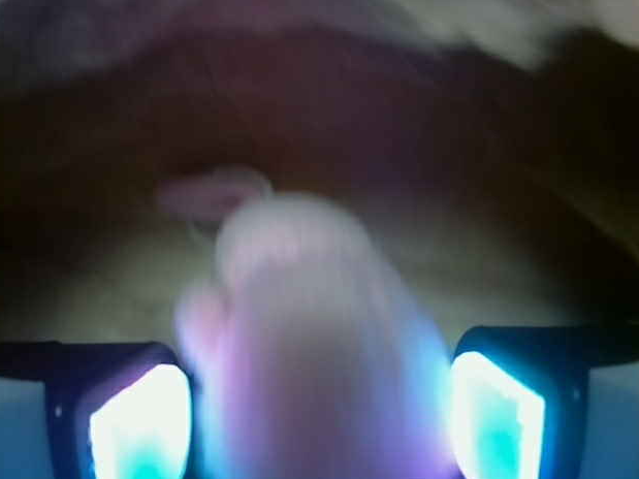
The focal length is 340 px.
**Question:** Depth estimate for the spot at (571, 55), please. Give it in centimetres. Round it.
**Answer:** 13 centimetres

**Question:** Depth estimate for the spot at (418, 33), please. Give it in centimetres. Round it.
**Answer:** 14 centimetres

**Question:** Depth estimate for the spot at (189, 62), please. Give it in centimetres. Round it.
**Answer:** 13 centimetres

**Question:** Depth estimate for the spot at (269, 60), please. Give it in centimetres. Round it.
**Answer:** 13 centimetres

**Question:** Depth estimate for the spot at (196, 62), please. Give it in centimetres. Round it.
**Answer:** 13 centimetres

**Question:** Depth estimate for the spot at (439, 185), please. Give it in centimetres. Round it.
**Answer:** 12 centimetres

